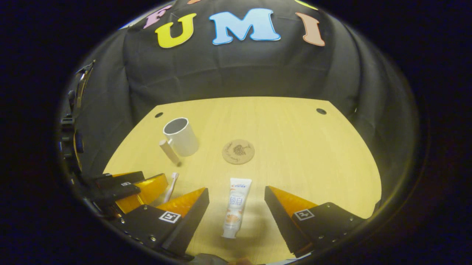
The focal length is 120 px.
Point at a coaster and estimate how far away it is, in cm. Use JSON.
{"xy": [238, 149], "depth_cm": 32.2}
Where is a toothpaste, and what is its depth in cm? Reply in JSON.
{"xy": [240, 183], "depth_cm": 22.5}
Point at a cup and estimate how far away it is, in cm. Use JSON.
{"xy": [181, 142], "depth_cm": 27.1}
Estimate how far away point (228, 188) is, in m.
0.24
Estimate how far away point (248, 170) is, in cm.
27.0
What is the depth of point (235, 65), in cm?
54.0
